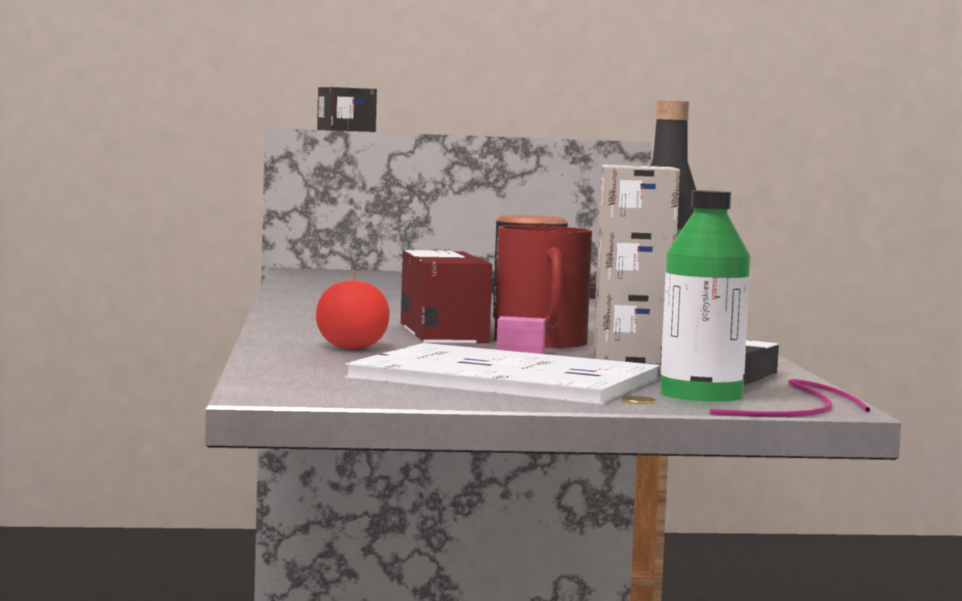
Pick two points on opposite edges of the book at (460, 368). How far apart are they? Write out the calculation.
Real span ≈ 22.9 cm
Endpoints: (360, 359), (643, 385)
Span in pixels = √((643 - 360)² + (385 - 359)²) = 284 px
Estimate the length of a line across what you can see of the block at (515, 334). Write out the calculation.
Real span ≈ 4.2 cm
Endpoints: (497, 333), (544, 336)
Span in pixels = √((544 - 497)² + (336 - 333)²) = 47 px
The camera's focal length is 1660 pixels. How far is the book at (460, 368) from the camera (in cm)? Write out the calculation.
Depth = focal length · real span / span in pixels = 1660 · 22.9 / 284 = 133.9 cm
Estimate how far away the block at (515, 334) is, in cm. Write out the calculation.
Depth = focal length · real span / span in pixels = 1660 · 4.2 / 47 = 148.3 cm
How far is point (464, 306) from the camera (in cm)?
154.4
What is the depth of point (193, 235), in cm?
399.8
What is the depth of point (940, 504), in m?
4.27
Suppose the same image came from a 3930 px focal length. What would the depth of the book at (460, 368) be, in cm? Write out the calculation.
Depth = focal length · real span / span in pixels = 3930 · 22.9 / 284 = 316.9 cm
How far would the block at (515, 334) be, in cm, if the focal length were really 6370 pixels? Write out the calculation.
Depth = focal length · real span / span in pixels = 6370 · 4.2 / 47 = 569.2 cm
